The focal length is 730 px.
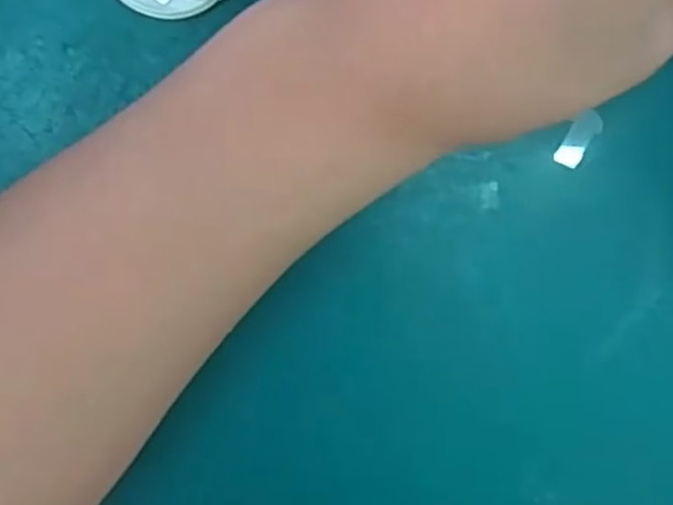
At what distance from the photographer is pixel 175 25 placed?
0.201m

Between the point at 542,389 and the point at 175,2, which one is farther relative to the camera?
the point at 542,389

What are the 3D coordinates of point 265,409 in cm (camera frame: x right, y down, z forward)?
(-2.1, 4.6, 22.1)

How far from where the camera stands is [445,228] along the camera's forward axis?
0.218 metres

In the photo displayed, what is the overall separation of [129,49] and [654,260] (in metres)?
0.167

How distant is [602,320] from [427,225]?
63mm

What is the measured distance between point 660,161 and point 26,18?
188mm

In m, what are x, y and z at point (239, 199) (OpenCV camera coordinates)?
(-0.023, -0.013, 0.178)

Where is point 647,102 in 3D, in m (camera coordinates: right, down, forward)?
(0.092, -0.044, 0.214)

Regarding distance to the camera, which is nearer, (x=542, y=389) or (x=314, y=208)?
(x=314, y=208)

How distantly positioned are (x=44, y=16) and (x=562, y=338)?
178mm

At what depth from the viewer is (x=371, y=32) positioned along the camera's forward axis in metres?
0.161

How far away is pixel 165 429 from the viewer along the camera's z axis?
20.5 cm

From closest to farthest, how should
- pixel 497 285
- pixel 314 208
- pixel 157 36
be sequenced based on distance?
pixel 314 208 < pixel 157 36 < pixel 497 285

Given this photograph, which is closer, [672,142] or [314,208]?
[314,208]

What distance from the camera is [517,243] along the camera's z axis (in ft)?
0.723

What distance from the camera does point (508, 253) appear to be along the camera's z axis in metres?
0.221

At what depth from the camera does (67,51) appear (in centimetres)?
20.2

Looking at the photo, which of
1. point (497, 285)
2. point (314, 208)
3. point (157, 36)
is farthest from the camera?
point (497, 285)

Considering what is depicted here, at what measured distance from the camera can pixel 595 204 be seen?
0.219 metres

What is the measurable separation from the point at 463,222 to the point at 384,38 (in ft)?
0.246

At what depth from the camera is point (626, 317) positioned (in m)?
0.227

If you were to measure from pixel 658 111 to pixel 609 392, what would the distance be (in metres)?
0.088
